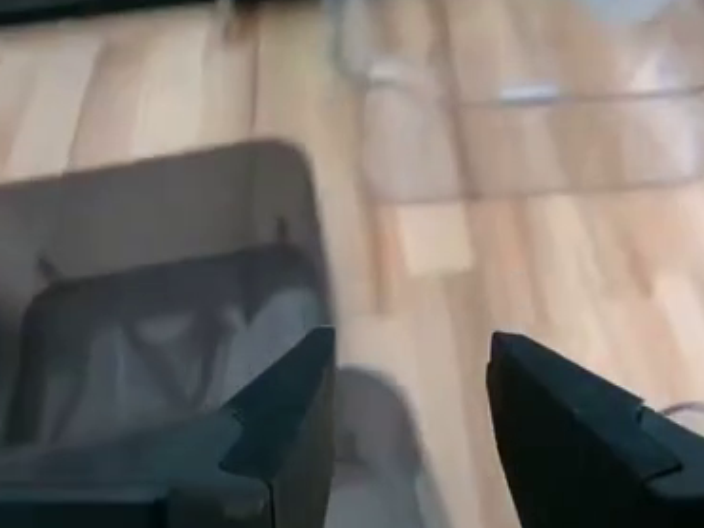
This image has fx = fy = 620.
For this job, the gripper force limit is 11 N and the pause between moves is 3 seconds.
How far apart, point to point, are the smoky baskets at (x=120, y=318) and the spot at pixel (x=158, y=126), in cm?
=> 16.1
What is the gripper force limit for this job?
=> 11 N
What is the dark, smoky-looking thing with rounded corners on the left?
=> It looks like a grey, open plastic basket or bin.
Estimate the distance between the camera and the smoky baskets at (x=120, y=318). I need it in cm.
=> 36.8
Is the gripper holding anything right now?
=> No, its jaws are open with nothing visible between them.
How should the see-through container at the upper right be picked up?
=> Grip it gently by its rim, since clear plastic can crack or slip if squeezed hard.
